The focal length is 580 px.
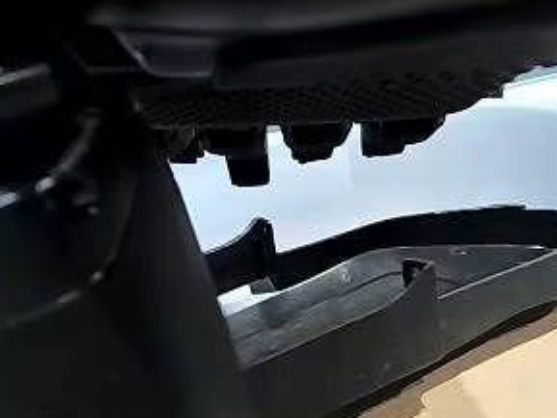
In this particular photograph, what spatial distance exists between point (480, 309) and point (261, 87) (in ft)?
0.702

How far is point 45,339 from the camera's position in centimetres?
5.6

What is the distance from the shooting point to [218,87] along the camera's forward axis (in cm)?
6.3

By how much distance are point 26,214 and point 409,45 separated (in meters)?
0.041

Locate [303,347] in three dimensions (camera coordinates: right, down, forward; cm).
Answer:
(0.8, 4.8, 19.4)

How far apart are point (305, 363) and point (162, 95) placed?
0.482ft

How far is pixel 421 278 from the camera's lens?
0.223 metres

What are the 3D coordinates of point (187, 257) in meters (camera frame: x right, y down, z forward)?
(-0.011, 0.006, 0.070)

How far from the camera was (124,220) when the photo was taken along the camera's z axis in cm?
6.1

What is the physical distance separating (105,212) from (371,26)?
0.106 ft

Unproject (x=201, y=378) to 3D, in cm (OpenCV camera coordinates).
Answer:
(-0.9, 2.0, 6.7)

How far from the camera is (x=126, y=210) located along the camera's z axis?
0.200 ft

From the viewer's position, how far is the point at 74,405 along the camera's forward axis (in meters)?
0.058

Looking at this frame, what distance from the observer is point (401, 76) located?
0.067 m

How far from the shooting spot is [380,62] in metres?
0.063

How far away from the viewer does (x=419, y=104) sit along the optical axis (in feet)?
0.244
